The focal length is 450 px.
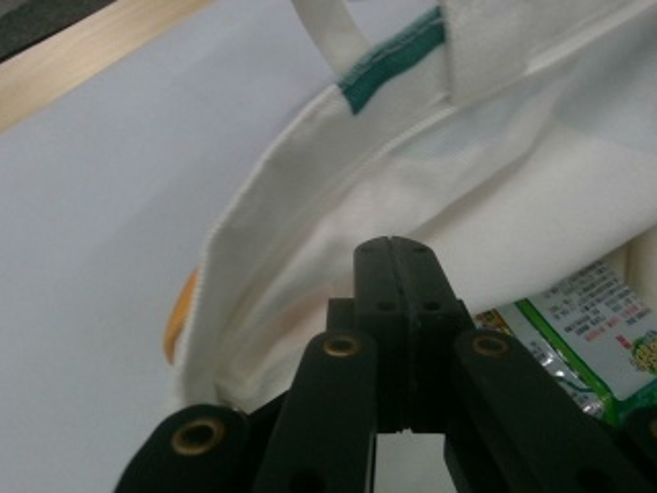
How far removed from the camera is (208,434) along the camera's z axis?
0.197 feet

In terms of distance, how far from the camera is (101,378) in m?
0.19

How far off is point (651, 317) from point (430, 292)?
149mm

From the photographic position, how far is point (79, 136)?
0.25 metres

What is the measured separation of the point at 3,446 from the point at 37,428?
0.01m

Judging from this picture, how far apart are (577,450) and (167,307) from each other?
188mm

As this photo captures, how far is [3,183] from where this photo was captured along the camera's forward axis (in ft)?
0.77

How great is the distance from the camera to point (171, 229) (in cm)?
22.4

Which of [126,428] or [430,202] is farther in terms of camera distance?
[126,428]

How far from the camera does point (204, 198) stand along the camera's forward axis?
0.23 metres

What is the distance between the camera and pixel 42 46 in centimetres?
29.8

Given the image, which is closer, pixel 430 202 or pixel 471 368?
pixel 471 368

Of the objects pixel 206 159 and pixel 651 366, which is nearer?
pixel 651 366

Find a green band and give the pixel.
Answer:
(395, 64)

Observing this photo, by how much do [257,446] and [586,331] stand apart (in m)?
0.16

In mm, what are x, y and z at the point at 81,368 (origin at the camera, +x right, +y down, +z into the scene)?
(-106, 53, 196)

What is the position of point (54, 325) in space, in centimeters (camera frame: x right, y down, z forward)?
(-12.2, 3.5, 20.3)

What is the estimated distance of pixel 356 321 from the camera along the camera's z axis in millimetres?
80
